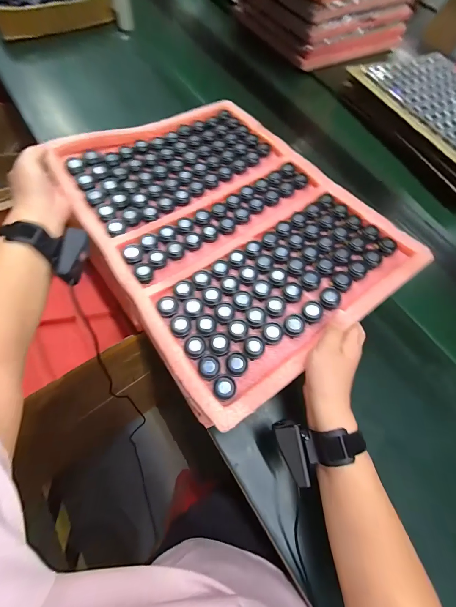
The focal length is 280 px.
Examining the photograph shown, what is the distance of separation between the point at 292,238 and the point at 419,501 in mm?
417

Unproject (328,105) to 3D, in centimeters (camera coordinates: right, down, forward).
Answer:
(30.0, -58.9, 82.0)

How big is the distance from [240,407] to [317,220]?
0.309 meters

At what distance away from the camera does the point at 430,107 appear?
0.732 metres

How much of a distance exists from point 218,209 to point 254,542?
0.538 meters

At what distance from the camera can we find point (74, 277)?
358 millimetres

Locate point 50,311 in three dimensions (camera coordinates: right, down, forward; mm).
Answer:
(-389, 17, 626)

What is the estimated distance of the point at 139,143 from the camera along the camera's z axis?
50.6 centimetres

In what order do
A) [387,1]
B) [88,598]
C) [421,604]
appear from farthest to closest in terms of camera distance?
1. [387,1]
2. [421,604]
3. [88,598]

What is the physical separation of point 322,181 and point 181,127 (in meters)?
0.287

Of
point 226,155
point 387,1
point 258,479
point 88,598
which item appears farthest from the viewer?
point 387,1

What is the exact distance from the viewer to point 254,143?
1.739 feet

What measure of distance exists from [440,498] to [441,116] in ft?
2.885

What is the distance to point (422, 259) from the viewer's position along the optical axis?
1.269ft

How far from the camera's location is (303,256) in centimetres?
41.3

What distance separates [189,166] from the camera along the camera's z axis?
1.630 ft

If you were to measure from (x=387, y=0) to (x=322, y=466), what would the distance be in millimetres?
1368

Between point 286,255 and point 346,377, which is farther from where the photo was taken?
point 286,255

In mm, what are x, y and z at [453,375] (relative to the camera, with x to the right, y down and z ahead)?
(375, 120, 458)

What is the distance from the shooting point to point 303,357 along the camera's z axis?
34.1 cm

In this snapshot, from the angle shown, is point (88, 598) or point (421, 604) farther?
point (421, 604)

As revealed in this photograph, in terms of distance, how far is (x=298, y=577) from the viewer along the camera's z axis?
13.74 inches
